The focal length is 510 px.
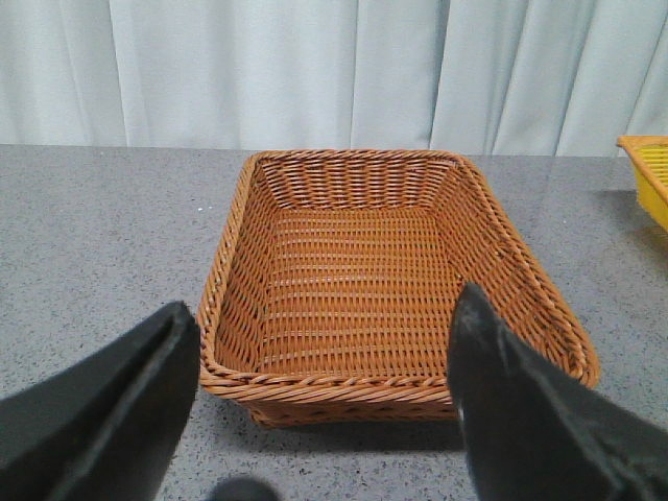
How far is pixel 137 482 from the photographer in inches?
3.29

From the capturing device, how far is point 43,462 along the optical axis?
62 millimetres

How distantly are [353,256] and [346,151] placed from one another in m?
0.131

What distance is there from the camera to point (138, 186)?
62.4 cm

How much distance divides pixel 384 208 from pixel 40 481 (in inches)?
20.59

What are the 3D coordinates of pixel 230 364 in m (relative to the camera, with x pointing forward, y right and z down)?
(0.322, -0.066, 0.086)

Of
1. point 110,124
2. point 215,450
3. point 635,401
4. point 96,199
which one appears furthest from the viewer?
point 110,124

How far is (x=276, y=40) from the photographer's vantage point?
661 mm

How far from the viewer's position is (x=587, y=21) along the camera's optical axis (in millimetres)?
675

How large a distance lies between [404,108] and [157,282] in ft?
1.363

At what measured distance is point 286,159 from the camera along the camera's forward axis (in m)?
0.553

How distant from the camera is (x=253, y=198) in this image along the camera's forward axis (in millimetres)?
491

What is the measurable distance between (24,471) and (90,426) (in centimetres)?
1.2

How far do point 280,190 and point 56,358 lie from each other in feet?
0.882

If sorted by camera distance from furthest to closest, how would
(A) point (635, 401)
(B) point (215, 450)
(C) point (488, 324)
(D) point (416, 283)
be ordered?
(D) point (416, 283)
(A) point (635, 401)
(B) point (215, 450)
(C) point (488, 324)

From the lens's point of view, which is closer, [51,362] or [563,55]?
[51,362]

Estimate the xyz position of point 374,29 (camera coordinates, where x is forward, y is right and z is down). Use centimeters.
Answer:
(64.9, 5.0, -24.9)

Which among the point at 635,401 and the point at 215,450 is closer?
the point at 215,450

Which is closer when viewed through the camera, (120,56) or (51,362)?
(51,362)

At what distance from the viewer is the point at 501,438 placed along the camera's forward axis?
89 millimetres

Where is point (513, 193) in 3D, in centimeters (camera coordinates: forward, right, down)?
(64.9, 22.5, -4.3)

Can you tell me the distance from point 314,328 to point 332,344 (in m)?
0.022

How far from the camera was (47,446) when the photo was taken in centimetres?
6.3
